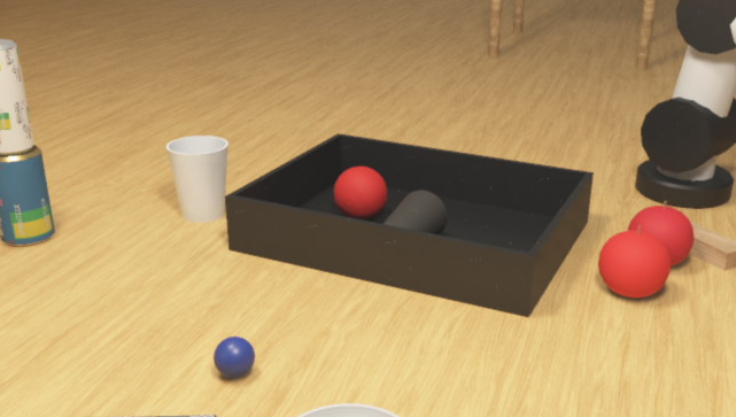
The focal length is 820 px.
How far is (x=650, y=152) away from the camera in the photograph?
47.84 inches

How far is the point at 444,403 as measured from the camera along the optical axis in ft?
2.478

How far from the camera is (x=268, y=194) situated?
1113 millimetres

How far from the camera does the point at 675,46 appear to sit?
233.4cm

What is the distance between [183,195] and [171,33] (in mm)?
1438

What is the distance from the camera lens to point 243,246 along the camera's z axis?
105.2 cm

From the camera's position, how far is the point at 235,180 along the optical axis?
4.278 ft

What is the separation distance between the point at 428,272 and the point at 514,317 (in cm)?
11.1

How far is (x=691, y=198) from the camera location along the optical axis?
1.187 meters

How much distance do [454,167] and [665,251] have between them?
14.70 inches

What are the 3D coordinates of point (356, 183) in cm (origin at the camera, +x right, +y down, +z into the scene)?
(-1.5, -3.4, 111.0)

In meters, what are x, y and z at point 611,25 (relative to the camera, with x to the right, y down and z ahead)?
(0.790, -0.593, 2.642)

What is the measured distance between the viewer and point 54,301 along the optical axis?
941 millimetres

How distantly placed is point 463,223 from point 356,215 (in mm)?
150
